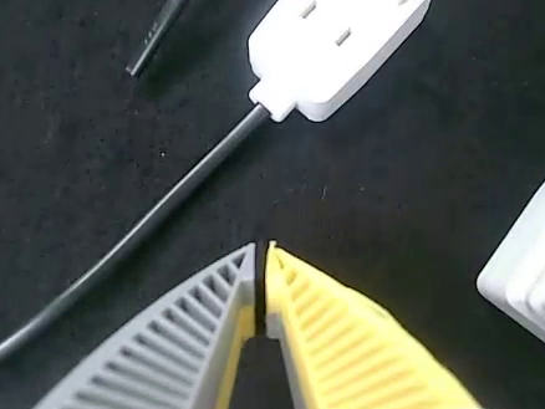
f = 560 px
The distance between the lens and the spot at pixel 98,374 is 4 inches.
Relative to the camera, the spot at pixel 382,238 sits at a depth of 6 inches.
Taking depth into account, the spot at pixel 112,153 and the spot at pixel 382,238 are 3 inches apart.
